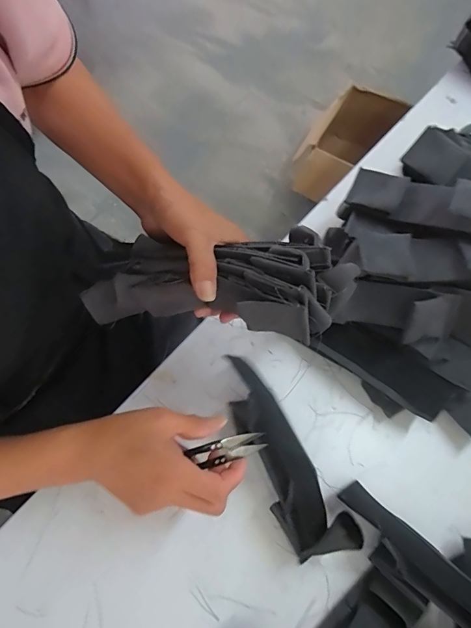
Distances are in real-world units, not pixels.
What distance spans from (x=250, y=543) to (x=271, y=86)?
2.16 meters

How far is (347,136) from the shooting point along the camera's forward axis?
1690 mm

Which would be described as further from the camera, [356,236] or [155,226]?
[356,236]

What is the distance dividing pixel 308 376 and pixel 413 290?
14.0 cm

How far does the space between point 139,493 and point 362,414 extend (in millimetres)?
244

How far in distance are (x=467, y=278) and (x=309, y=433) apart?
0.21 m

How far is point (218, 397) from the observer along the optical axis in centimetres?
41.8

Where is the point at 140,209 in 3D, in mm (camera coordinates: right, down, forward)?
(-81, -89, 333)

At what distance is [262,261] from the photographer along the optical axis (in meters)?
0.28

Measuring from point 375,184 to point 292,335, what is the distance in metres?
0.21

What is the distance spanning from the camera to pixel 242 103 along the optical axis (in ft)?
6.29

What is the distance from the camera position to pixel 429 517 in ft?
1.23

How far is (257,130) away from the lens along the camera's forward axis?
174.7 cm

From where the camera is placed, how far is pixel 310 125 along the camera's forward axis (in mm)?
1822

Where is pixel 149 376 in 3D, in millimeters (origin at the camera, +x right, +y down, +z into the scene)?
(-93, 68, 423)

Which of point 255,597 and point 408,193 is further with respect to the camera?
point 408,193

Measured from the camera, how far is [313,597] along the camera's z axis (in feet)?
1.13

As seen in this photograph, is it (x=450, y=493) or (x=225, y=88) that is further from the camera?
(x=225, y=88)

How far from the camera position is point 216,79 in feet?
6.67

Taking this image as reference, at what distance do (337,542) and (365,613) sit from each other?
2.98 inches

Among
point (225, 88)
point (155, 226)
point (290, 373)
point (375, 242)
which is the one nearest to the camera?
point (155, 226)

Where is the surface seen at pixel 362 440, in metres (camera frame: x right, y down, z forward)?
(0.133, 0.132, 0.405)

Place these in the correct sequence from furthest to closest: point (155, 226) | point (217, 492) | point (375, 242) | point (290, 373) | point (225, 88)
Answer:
point (225, 88) > point (290, 373) > point (375, 242) > point (155, 226) > point (217, 492)
